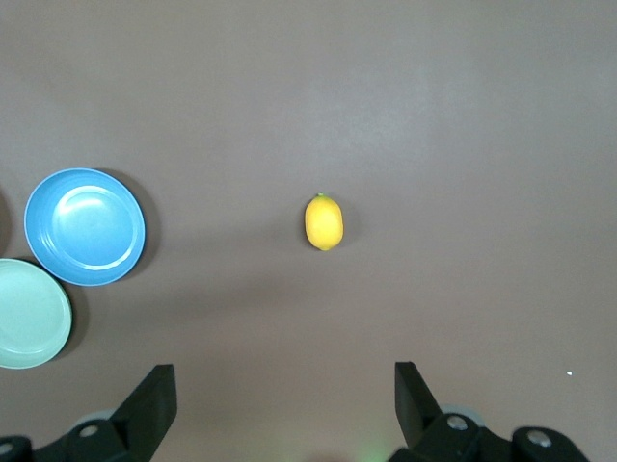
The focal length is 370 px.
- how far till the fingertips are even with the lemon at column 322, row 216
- ~41 centimetres
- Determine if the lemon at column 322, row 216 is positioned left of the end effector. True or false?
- False
